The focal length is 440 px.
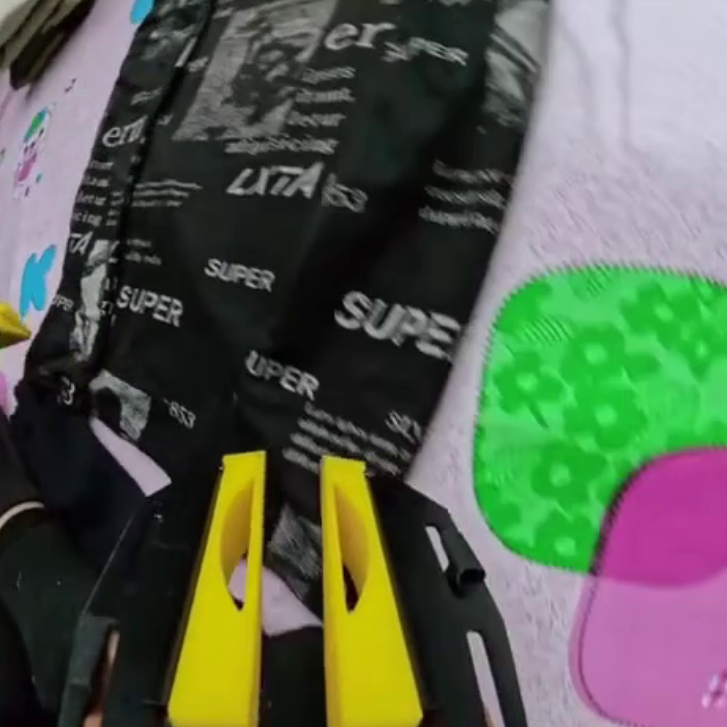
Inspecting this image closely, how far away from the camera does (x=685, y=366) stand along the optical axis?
6.77 inches

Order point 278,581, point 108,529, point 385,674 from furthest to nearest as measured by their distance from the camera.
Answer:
point 108,529 > point 278,581 > point 385,674

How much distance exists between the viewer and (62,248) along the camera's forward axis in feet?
1.359

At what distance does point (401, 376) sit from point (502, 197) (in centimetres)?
10.3

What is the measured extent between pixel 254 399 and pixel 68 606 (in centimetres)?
21.8

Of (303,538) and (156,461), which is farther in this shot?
(156,461)

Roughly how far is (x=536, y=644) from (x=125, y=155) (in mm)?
476

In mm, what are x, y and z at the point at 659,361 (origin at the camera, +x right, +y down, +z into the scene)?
(132, -6, 177)

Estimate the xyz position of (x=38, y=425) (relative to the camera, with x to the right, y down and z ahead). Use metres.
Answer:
(-0.329, 0.050, 0.370)

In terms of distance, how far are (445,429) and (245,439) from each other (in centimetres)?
11.9

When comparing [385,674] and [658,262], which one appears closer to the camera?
[385,674]

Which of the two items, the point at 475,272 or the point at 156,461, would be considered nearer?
the point at 475,272

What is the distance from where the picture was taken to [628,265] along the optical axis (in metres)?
0.188

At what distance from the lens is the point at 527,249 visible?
20.9 centimetres

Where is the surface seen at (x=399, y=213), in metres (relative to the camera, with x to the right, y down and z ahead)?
(0.020, -0.077, 0.227)

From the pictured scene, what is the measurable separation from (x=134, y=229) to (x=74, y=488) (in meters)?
0.228

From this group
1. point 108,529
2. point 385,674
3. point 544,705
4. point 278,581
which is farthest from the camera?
point 108,529

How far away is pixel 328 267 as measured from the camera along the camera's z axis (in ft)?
0.776

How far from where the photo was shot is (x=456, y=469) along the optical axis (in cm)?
21.1

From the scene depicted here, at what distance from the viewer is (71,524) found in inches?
12.30

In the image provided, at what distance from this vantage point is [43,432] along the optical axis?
1.185ft

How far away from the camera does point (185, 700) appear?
49 millimetres

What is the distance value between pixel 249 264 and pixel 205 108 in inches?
6.52
